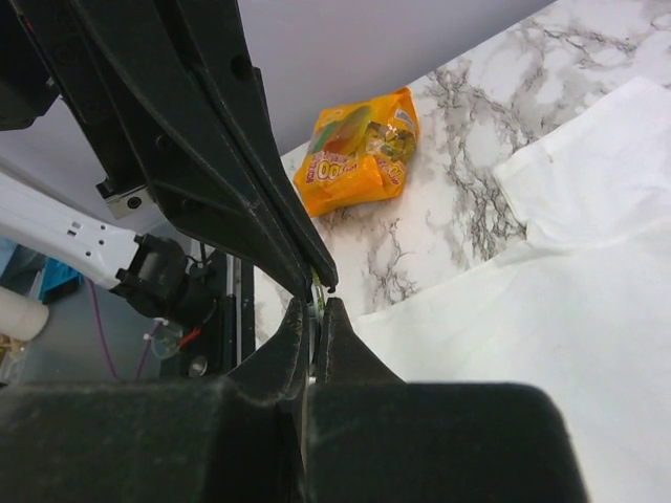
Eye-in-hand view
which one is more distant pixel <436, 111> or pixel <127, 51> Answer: Pixel <436, 111>.
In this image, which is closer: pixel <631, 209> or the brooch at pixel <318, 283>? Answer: The brooch at pixel <318, 283>.
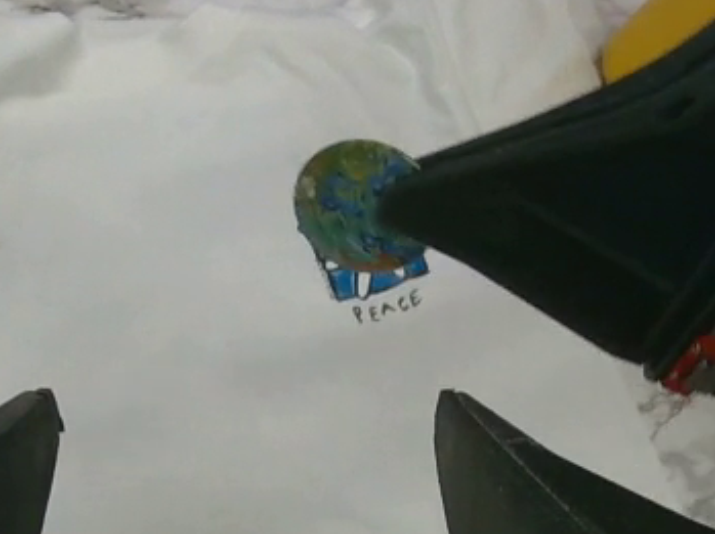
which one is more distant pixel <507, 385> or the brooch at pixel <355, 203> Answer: Pixel <507, 385>.
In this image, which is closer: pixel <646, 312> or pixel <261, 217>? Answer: Pixel <646, 312>.
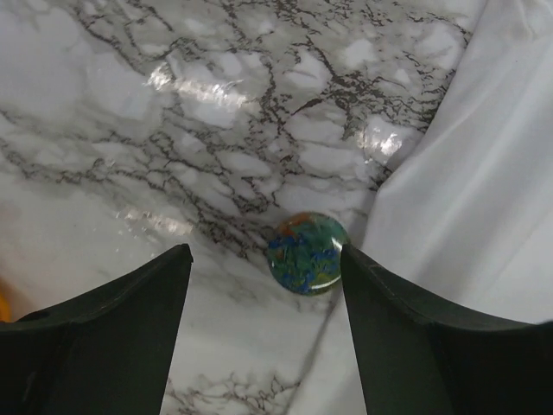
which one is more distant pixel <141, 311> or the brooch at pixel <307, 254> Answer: The brooch at pixel <307, 254>.
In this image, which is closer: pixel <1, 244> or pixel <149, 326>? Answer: Pixel <149, 326>.
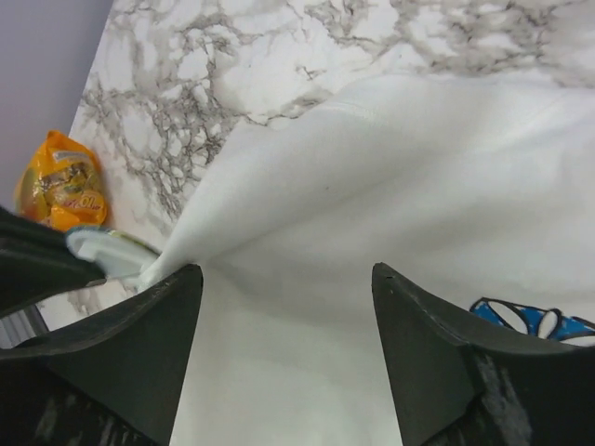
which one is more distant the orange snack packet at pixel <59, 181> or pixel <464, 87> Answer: The orange snack packet at pixel <59, 181>.
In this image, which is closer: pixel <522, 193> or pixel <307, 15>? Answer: Pixel <522, 193>.
